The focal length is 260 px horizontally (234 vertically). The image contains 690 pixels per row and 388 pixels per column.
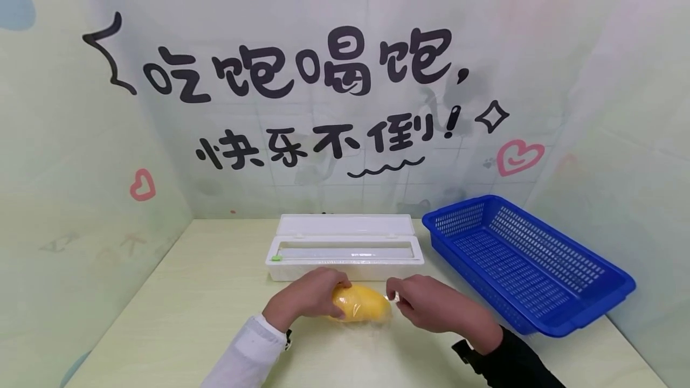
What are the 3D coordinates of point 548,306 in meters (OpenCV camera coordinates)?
(0.409, 0.266, 0.544)

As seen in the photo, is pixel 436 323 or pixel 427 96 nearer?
pixel 436 323

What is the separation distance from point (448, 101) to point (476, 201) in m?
0.304

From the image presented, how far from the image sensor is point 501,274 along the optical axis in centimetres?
61.0

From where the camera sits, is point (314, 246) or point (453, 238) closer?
point (314, 246)

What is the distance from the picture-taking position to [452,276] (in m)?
0.607

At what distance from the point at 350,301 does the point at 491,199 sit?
19.17 inches

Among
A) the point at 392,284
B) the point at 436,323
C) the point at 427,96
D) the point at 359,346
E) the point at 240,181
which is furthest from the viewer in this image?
the point at 240,181

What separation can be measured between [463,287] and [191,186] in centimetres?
73.2

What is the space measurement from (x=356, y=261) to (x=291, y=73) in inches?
17.81

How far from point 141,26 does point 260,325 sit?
0.599 metres

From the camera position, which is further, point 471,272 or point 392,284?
point 471,272

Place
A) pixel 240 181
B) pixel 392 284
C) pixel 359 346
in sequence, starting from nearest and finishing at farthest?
pixel 392 284, pixel 359 346, pixel 240 181

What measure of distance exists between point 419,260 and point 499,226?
0.304 m

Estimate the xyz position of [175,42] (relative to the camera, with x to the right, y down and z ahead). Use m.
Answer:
(-0.331, -0.304, 0.475)

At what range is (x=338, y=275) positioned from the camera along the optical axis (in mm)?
474

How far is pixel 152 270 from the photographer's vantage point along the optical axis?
605 mm

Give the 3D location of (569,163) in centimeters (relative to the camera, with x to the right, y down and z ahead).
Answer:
(53.2, -7.7, 63.7)

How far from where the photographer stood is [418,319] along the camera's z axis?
376 millimetres

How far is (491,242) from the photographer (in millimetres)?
706

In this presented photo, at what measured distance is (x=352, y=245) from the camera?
23.85 inches

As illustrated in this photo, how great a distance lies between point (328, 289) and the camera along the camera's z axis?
0.440 metres

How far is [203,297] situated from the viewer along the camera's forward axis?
0.542m
